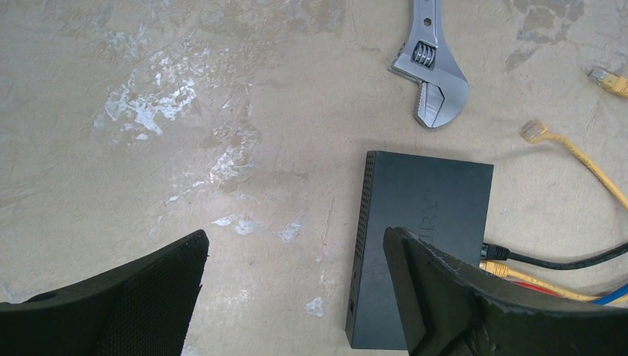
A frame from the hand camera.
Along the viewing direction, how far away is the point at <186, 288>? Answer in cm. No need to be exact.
about 12 cm
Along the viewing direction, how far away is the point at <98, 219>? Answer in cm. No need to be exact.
about 25 cm
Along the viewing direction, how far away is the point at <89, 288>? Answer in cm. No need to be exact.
about 8 cm
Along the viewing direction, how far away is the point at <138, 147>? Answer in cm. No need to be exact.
about 24 cm
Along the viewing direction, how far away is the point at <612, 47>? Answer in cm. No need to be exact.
about 29 cm
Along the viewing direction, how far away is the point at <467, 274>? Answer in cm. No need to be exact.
about 9 cm
